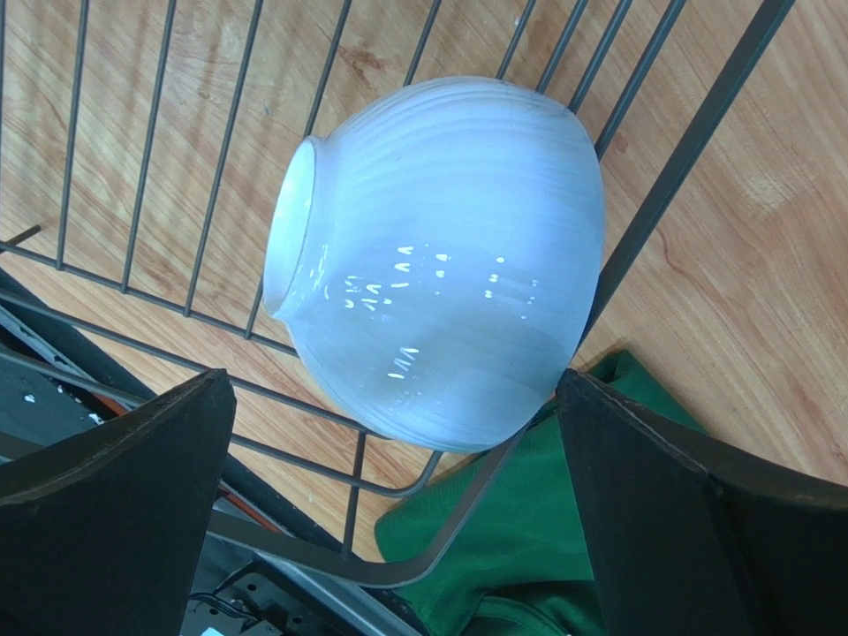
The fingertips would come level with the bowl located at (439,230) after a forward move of 1.8cm.
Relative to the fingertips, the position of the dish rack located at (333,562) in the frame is lower.
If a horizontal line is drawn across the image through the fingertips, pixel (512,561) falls below it.
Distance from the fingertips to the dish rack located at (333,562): 8.9cm.
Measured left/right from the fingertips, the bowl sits 1.1cm to the right.
